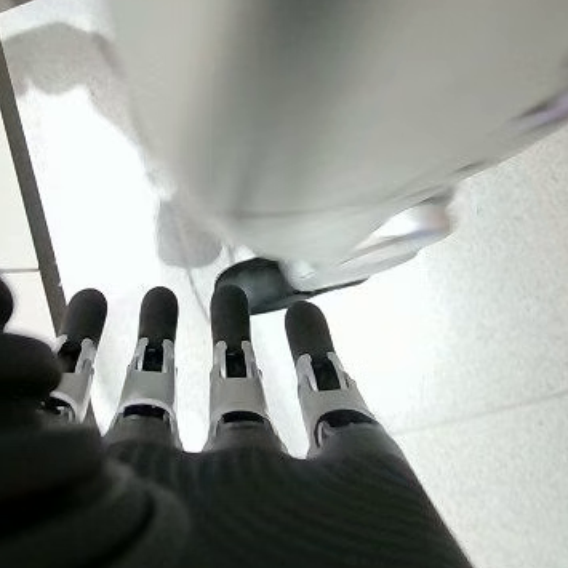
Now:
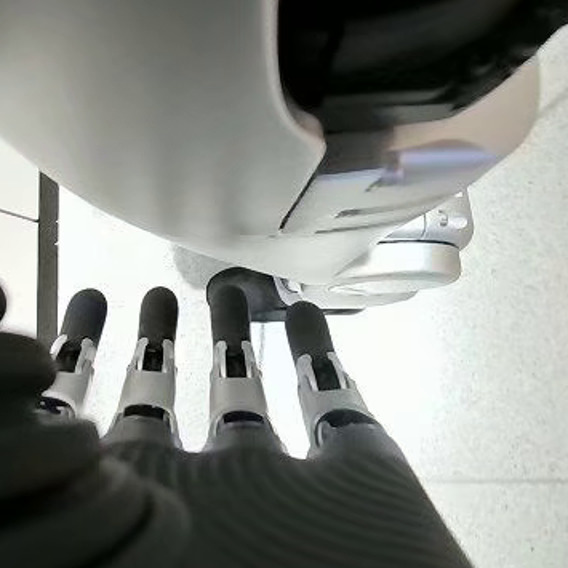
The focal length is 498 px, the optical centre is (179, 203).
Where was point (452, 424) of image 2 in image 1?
[475, 362]
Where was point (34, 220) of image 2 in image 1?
[42, 270]
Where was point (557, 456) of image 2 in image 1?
out of view
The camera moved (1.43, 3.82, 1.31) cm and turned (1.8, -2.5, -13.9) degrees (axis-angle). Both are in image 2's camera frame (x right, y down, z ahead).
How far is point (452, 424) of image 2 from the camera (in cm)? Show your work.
Match in image 1: (475, 362)
Lens distortion: too large to triangulate
Estimated depth ≈ 51.7 cm
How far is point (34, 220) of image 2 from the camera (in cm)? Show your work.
Match in image 1: (42, 270)
Lens distortion: small
Corrected for the turn = (42, 270) rotated by (-1.8, 2.5, 13.9) degrees = (51, 253)
Parallax in y = 253 - 220 = 33 px
Pixels from centre = 253 - 203 = 50 px
Depth = (focal length · move down - pixels from centre · move ahead) / parallax = (498 · 3.82 - 50 · 1.31) / 33 = (1902.36 - 65.5) / 33 = 1836.86 / 33 = 55.7 cm
